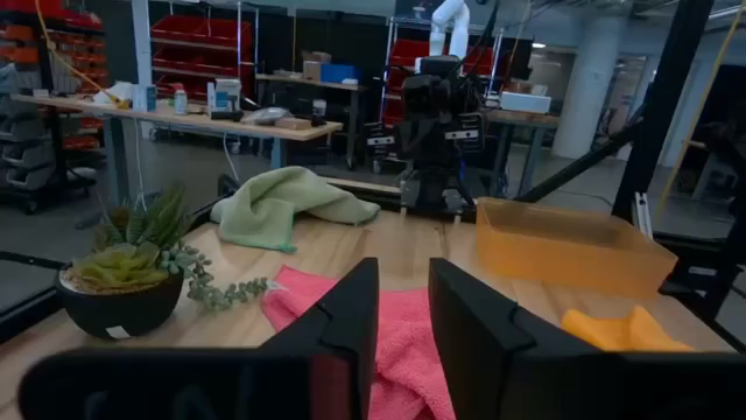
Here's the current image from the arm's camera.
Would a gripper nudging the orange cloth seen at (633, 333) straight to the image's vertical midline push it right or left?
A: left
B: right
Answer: A: left
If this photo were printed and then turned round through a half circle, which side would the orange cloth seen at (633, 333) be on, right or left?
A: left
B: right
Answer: A: left
